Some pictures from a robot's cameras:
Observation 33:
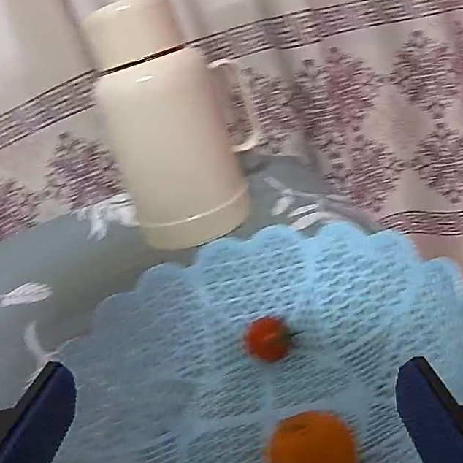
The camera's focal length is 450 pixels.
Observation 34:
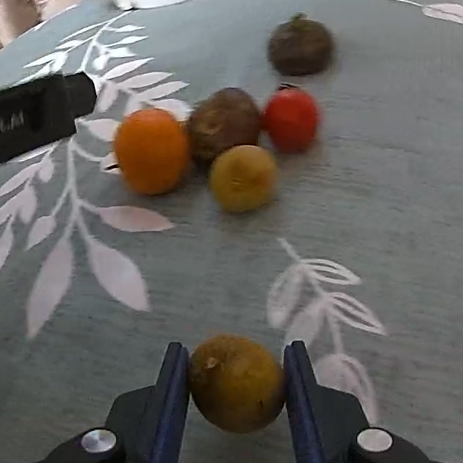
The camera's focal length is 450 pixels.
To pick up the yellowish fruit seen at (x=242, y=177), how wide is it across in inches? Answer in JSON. {"result_in": 1.1}
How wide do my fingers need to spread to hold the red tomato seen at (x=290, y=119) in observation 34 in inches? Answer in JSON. {"result_in": 1.0}
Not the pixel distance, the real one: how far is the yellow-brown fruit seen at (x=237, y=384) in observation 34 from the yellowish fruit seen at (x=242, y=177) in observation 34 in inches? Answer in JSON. {"result_in": 3.8}
